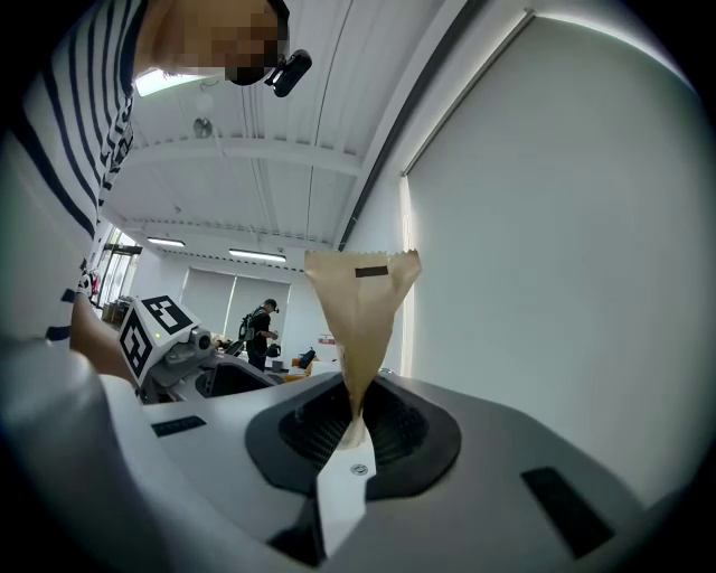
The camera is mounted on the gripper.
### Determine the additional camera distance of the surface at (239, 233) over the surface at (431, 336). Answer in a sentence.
The distance from the camera to the surface at (239, 233) exceeds that to the surface at (431, 336) by 1.99 m.

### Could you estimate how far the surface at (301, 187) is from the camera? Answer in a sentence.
The distance between the lens and the surface at (301, 187) is 1.90 m.

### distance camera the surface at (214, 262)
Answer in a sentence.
In this image, the depth of the surface at (214, 262) is roughly 3.95 m.

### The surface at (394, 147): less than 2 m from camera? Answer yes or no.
Yes

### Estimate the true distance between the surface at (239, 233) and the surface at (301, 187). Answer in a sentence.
A straight line from the surface at (239, 233) to the surface at (301, 187) would be 1.82 m long.

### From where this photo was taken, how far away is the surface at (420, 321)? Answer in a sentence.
From the viewpoint of this photo, the surface at (420, 321) is 0.89 m away.

